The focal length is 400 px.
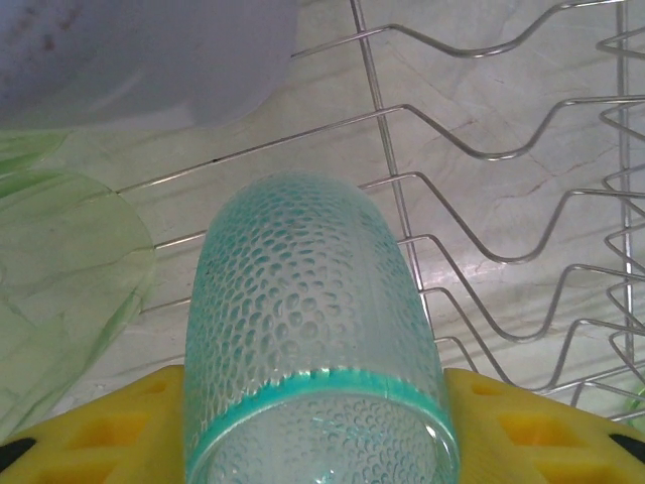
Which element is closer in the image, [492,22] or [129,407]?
[129,407]

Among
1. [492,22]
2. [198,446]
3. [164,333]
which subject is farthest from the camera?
[164,333]

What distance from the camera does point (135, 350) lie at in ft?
0.759

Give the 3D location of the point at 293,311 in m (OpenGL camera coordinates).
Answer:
(-0.004, -0.013, -0.075)

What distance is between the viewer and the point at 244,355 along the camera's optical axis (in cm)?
7.3

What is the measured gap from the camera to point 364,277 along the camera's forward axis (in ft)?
0.276

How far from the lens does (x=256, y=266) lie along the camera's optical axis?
85 mm

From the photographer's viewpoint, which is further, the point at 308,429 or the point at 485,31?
the point at 485,31

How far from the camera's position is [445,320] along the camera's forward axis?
0.784 feet

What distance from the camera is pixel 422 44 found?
0.187 metres

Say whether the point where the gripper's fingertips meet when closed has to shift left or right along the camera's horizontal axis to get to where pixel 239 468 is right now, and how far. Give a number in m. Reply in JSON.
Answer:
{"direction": "left", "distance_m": 0.017}

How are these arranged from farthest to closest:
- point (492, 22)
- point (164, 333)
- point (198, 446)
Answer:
point (164, 333), point (492, 22), point (198, 446)

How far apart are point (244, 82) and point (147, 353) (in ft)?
0.534

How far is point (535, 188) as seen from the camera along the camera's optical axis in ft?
0.706

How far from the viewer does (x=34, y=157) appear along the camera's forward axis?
177 mm

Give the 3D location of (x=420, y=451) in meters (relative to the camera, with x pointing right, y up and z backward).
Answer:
(0.022, -0.044, -0.082)

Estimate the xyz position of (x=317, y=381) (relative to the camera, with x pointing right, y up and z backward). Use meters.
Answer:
(0.000, -0.023, -0.066)

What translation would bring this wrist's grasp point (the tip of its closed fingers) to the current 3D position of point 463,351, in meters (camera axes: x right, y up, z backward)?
(0.090, -0.032, -0.153)

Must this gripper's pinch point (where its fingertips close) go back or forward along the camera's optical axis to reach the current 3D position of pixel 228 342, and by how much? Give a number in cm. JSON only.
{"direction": "back", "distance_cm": 1.7}

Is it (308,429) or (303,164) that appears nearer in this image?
(308,429)

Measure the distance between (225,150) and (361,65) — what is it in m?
0.078

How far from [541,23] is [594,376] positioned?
0.222 meters

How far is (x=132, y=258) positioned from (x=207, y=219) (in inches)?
1.75

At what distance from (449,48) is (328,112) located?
0.215 ft

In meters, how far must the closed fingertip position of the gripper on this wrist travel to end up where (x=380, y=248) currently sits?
0.037

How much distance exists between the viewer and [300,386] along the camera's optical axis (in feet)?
0.218

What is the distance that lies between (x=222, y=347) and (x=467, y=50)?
0.604 ft
